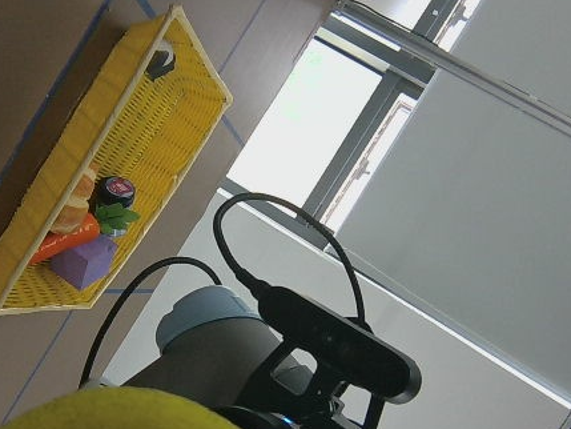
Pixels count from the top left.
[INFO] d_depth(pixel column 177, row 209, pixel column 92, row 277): 40.7 centimeters
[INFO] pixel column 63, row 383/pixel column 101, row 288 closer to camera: pixel column 101, row 288
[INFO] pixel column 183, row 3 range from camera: 80.4 centimeters
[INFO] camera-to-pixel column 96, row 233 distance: 81.8 centimeters
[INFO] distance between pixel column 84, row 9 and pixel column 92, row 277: 36.9 centimeters
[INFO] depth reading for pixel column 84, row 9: 62.7 centimeters
